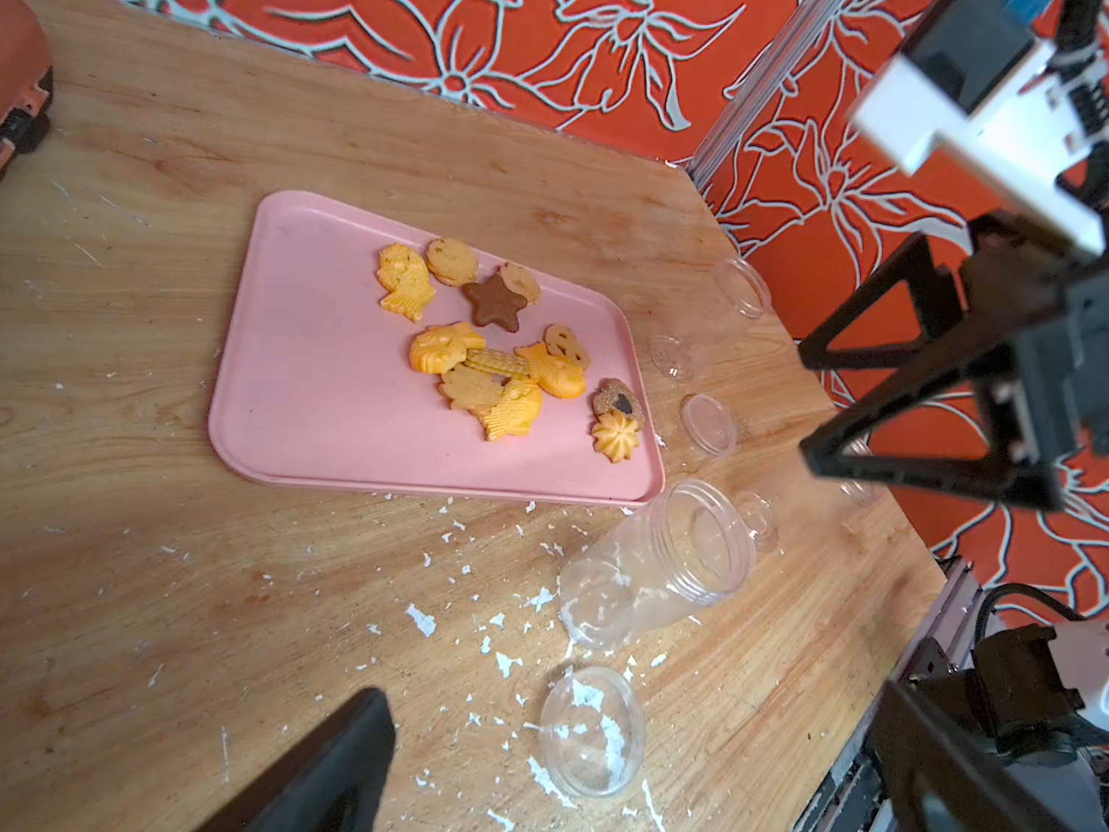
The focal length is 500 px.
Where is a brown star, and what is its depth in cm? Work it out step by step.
Pixel: (495, 301)
Edges: (472, 314), (523, 296)
Size in pixels = √((523 − 472)² + (314 − 296)²) = 54 px
True size ≈ 4.7 cm
Distance from the camera = focal length × true size / size in pixels = 500 × 4.7 / 54 = 43.5 cm
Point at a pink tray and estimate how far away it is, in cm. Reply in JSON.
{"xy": [327, 415], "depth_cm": 30.6}
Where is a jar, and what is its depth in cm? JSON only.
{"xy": [673, 560], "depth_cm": 25.5}
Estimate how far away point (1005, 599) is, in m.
0.694
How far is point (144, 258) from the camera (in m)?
0.293
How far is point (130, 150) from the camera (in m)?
0.321
